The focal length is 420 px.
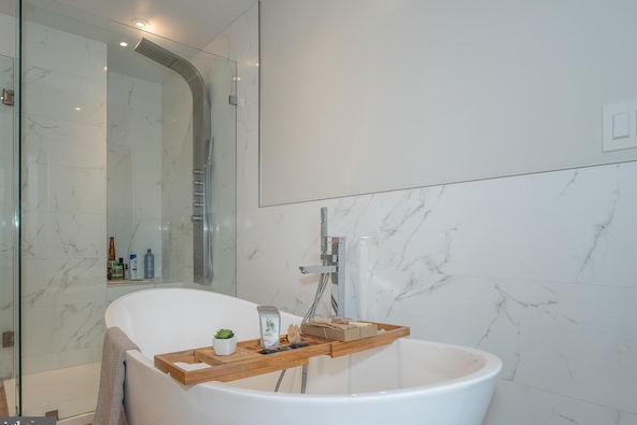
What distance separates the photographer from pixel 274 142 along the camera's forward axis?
2.32m

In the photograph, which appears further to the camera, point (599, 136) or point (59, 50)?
point (59, 50)

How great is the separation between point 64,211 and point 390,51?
1750 mm

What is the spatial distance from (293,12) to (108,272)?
5.69ft

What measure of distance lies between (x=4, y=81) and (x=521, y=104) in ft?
10.1

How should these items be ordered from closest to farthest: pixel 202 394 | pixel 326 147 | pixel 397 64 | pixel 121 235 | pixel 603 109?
pixel 202 394 → pixel 603 109 → pixel 397 64 → pixel 326 147 → pixel 121 235

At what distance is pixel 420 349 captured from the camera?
48.8 inches

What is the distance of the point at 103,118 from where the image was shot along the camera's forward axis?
2310 millimetres

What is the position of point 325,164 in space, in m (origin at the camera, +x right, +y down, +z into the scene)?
(0.03, -0.23, 1.95)

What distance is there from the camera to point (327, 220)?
186 cm

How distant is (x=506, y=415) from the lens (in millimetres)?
1236

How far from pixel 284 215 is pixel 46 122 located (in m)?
1.25

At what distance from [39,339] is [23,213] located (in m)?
0.61

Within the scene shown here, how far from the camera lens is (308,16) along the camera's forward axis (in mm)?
2116

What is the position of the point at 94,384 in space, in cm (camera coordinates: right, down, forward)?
(-115, 88, 216)

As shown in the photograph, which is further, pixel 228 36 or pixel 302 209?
pixel 228 36

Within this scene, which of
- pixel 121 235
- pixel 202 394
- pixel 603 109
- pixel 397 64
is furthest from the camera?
pixel 121 235

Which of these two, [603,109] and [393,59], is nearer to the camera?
[603,109]

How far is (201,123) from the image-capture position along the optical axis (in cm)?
263

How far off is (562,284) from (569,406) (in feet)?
1.05

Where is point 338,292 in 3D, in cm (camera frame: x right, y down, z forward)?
(8, 32, 168)

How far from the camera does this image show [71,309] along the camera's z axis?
212 cm

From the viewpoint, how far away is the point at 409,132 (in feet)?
5.13
